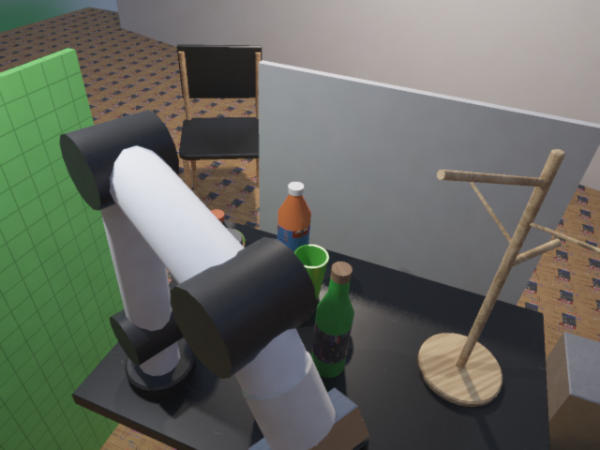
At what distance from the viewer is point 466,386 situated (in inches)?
30.02

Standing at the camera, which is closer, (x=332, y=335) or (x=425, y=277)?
(x=332, y=335)

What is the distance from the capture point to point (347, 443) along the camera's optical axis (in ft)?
1.387

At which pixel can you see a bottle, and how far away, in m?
(294,218), 0.874 m

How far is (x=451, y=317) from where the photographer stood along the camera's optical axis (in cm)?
89.9

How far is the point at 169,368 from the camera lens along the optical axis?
2.384 ft

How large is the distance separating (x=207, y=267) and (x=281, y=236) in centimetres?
53.5

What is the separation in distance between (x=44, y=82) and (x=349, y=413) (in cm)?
91.1

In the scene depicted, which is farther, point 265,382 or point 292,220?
point 292,220

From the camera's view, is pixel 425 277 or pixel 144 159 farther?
pixel 425 277

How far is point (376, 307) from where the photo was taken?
2.987 ft

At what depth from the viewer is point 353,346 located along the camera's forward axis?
83.2 centimetres

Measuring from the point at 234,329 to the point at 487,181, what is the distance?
12.82 inches

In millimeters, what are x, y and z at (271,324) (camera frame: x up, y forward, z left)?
(-79, 358, 23)

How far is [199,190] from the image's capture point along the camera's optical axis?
274.3 cm

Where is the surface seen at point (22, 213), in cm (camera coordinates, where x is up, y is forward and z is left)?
(2.5, 97.6, 60.1)

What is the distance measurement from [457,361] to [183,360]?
0.471 m

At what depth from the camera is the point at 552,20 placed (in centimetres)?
269.2
